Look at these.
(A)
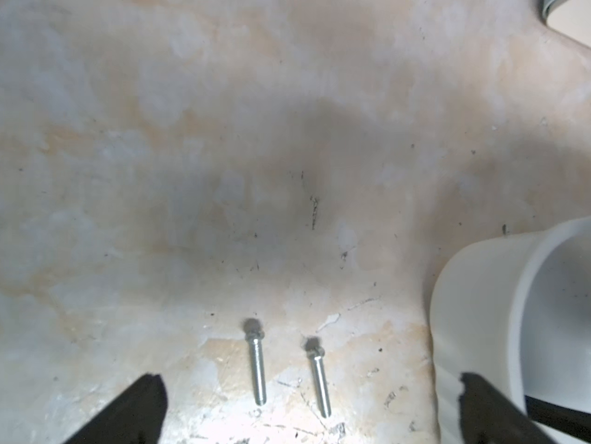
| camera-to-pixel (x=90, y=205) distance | 14.5 centimetres |
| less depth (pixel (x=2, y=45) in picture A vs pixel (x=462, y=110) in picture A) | Pixel (x=2, y=45) in picture A |
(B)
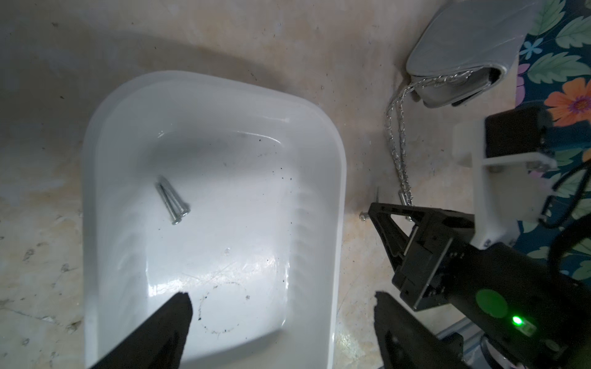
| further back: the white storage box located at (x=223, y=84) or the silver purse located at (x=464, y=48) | The silver purse |
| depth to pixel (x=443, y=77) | 22.9 centimetres |
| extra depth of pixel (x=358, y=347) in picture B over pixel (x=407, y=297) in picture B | 11.7 centimetres |
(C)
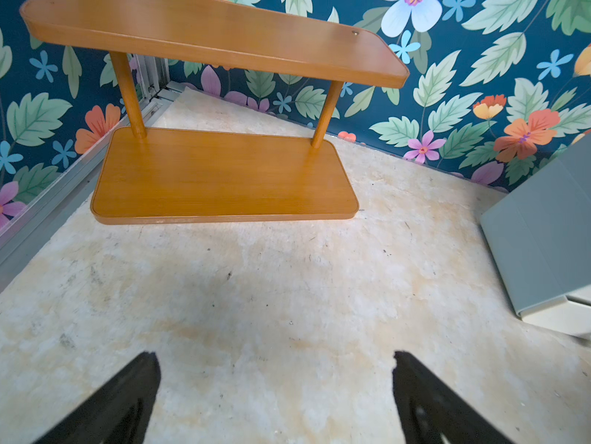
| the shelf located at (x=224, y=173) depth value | 29.7 centimetres |
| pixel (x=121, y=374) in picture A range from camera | 14.5 centimetres |
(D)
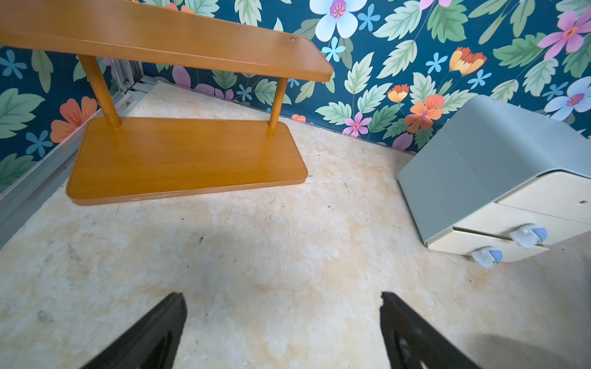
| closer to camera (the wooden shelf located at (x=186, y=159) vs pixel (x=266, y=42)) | Pixel (x=266, y=42) |
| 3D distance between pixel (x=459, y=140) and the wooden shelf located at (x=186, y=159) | 38.7 centimetres |
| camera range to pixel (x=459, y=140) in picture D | 29.3 centimetres |
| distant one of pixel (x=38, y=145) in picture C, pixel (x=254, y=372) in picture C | Pixel (x=38, y=145) in picture C |
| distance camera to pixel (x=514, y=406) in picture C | 23.8 centimetres |
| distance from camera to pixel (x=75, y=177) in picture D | 23.3 centimetres |
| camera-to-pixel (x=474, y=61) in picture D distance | 36.5 centimetres |
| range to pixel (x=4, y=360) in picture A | 13.6 centimetres |
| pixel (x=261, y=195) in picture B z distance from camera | 20.5 centimetres |
